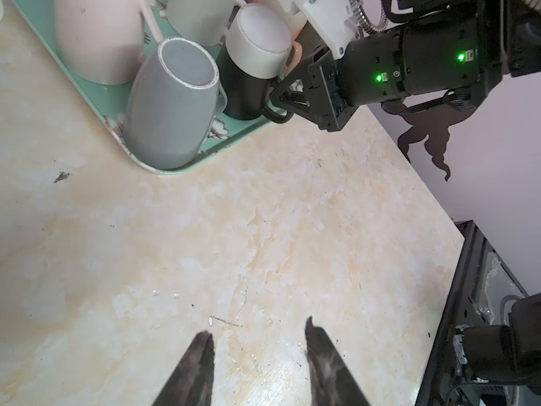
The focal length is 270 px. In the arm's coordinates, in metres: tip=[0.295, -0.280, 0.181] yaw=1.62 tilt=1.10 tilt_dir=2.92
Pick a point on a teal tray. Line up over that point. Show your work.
Teal tray: at (96, 98)
Going straight down, the gripper lands at: (157, 367)
Error right in the picture ≈ -0.106 m
Error up in the picture ≈ 0.224 m
Picture right, in the arm's axes = (cos(yaw), sin(yaw)) = (cos(1.62), sin(1.62)) = (-0.049, 0.999)
Picture up, in the arm's axes = (-sin(yaw), cos(yaw)) = (-0.999, -0.049)
Move = error right * picture right + error up * picture up = -0.106 * (-0.049, 0.999) + 0.224 * (-0.999, -0.049) = (-0.219, -0.117) m
Goal = tip + move = (0.295, -0.280) + (-0.219, -0.117) = (0.076, -0.397) m
Length of the move = sqrt((-0.219)^2 + (-0.117)^2) = 0.248 m
Lined up before moving (within 0.02 m)? 0.248 >= 0.02, so no
